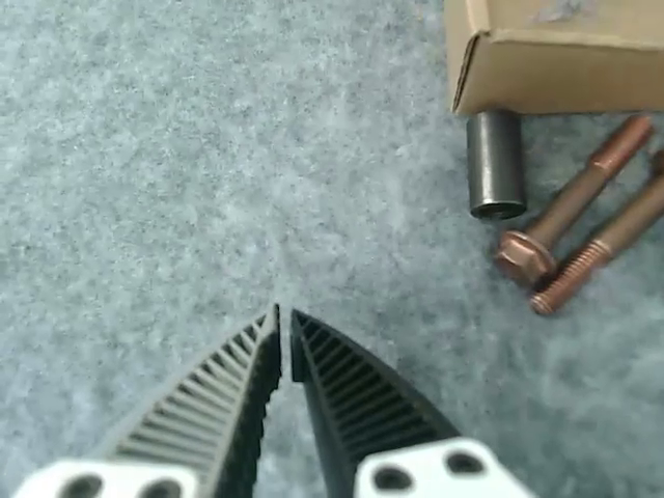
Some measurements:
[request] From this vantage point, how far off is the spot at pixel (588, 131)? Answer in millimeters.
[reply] about 167 mm
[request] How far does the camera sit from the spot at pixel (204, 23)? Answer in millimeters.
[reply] about 203 mm
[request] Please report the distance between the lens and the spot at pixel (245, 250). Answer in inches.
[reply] about 6.6 in
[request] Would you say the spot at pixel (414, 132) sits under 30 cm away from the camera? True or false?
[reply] true
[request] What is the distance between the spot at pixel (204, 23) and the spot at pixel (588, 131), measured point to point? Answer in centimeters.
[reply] about 16.0 cm
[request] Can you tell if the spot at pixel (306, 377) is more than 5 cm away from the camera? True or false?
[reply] true
